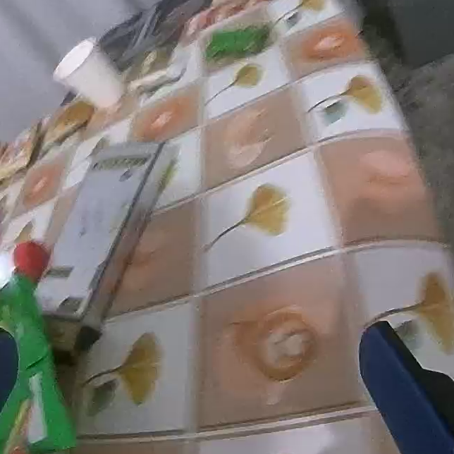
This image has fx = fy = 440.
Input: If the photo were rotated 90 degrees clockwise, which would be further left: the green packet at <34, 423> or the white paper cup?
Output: The green packet.
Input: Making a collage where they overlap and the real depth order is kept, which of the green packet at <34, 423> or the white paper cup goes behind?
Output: The white paper cup.
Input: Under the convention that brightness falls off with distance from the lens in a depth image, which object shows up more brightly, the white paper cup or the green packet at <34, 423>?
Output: The green packet.
